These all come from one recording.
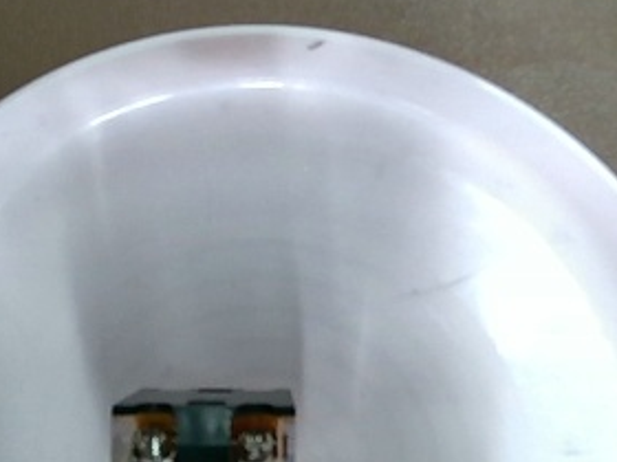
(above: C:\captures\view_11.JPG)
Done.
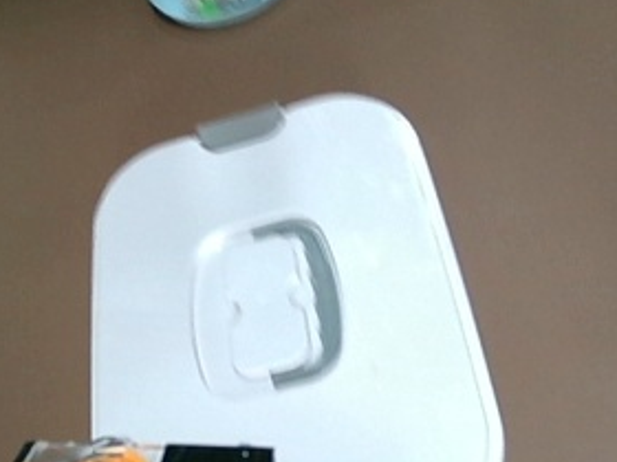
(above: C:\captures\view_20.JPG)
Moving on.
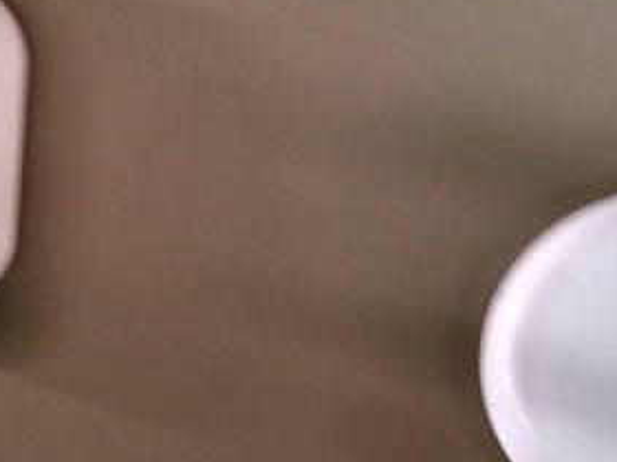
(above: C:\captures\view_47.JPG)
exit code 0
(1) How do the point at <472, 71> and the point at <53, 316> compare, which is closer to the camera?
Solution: the point at <472, 71>
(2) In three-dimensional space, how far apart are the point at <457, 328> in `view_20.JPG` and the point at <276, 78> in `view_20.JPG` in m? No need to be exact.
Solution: approx. 0.46 m
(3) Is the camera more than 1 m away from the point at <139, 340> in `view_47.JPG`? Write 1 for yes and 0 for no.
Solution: 0
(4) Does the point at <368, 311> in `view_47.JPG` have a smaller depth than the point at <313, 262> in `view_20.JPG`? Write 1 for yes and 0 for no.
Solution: 1
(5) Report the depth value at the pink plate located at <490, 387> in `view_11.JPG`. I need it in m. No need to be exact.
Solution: approx. 0.18 m
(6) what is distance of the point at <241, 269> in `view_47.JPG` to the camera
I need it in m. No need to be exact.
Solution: approx. 0.49 m
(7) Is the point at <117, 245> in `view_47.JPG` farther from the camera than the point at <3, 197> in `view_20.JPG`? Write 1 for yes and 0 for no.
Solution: 0
